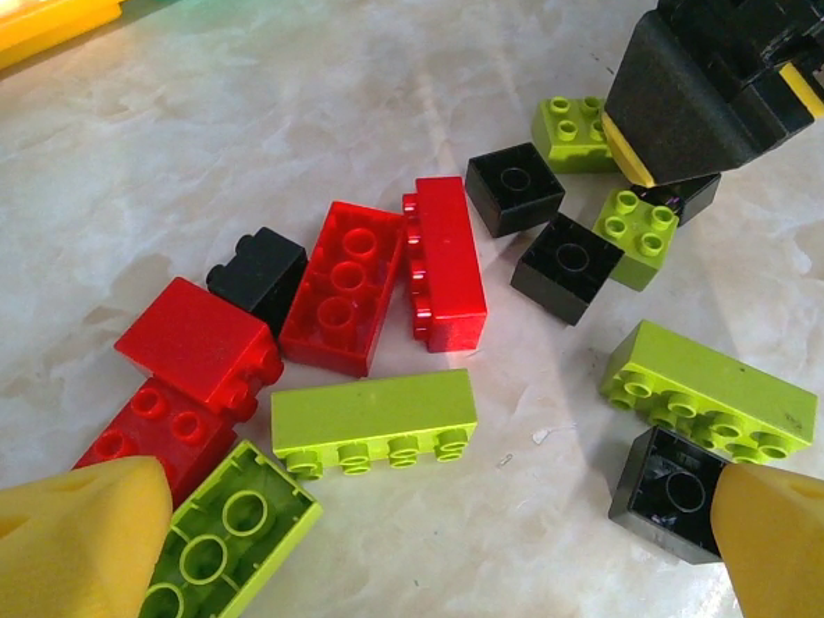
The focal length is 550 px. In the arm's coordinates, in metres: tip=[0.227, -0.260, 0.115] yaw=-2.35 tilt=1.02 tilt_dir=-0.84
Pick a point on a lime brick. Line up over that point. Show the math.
Lime brick: at (373, 422)
Going straight down, the gripper lands at: (409, 558)
Error right in the picture ~ -0.014 m
Error up in the picture ~ 0.035 m
Picture right, in the arm's axes = (cos(yaw), sin(yaw)) = (cos(-2.35), sin(-2.35)) = (-0.703, -0.711)
Picture up, in the arm's axes = (-sin(yaw), cos(yaw)) = (0.711, -0.703)
Move = error right * picture right + error up * picture up = -0.014 * (-0.703, -0.711) + 0.035 * (0.711, -0.703) = (0.035, -0.015) m
New position = tip + move = (0.227, -0.260) + (0.035, -0.015) = (0.262, -0.275) m
Distance to move = sqrt(0.035**2 + (-0.015)**2) = 0.038 m
Lined up already (within 0.02 m)? 0.038 >= 0.02, so no
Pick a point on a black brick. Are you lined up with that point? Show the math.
Black brick: at (674, 487)
Going straight down, the gripper lands at: (409, 558)
Error right in the picture ~ 0.084 m
Error up in the picture ~ 0.020 m
Picture right, in the arm's axes = (cos(yaw), sin(yaw)) = (cos(-2.35), sin(-2.35)) = (-0.703, -0.711)
Picture up, in the arm's axes = (-sin(yaw), cos(yaw)) = (0.711, -0.703)
Move = error right * picture right + error up * picture up = 0.084 * (-0.703, -0.711) + 0.020 * (0.711, -0.703) = (-0.045, -0.074) m
New position = tip + move = (0.227, -0.260) + (-0.045, -0.074) = (0.182, -0.334) m
Distance to move = sqrt((-0.045)**2 + (-0.074)**2) = 0.087 m
Lined up (within 0.02 m)? 0.087 >= 0.02, so no
